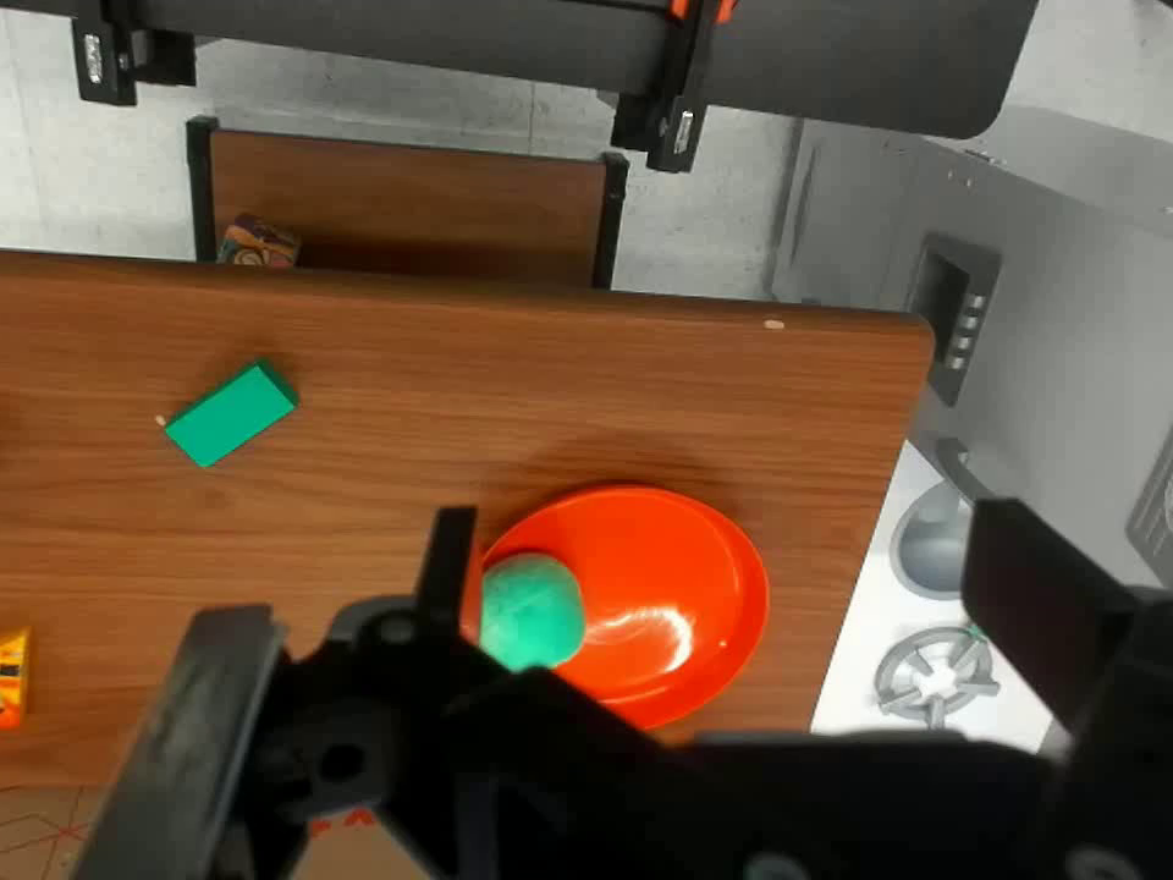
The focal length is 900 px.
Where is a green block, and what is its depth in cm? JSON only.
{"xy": [231, 413], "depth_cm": 44.1}
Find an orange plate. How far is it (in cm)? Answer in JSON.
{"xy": [709, 575], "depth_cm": 53.3}
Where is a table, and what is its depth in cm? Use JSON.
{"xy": [445, 391], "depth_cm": 46.4}
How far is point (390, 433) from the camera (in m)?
0.473
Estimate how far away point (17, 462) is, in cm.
45.9
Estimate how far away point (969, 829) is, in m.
0.085
